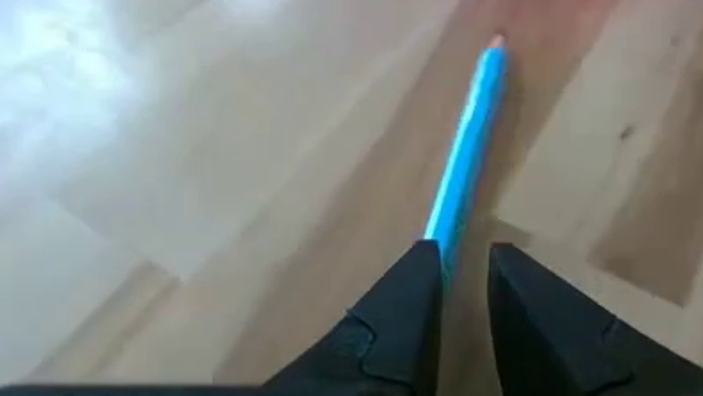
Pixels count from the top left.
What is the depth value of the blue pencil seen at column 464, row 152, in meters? Around 0.128 m
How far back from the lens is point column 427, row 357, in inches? Around 3.0 in
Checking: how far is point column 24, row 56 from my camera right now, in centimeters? Around 14.7 cm
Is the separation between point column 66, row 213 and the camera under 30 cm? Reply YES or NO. YES
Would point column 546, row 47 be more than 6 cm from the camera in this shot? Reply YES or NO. YES
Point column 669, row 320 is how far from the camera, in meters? Around 0.107 m
